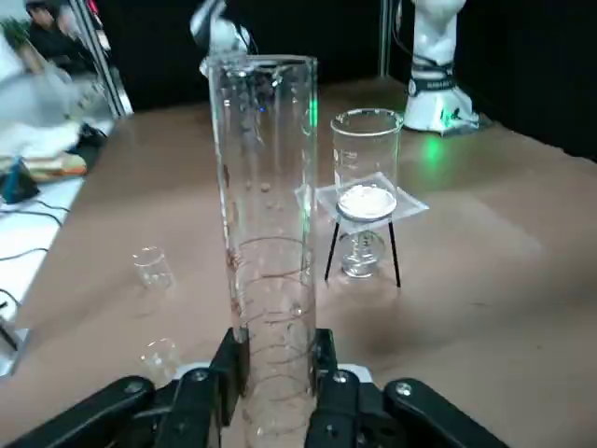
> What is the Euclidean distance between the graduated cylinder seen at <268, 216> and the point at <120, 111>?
approximately 155 centimeters
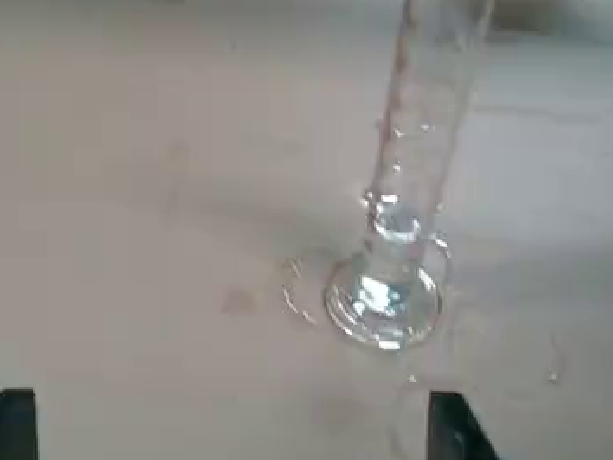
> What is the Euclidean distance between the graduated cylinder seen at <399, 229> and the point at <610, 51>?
approximately 34 centimeters
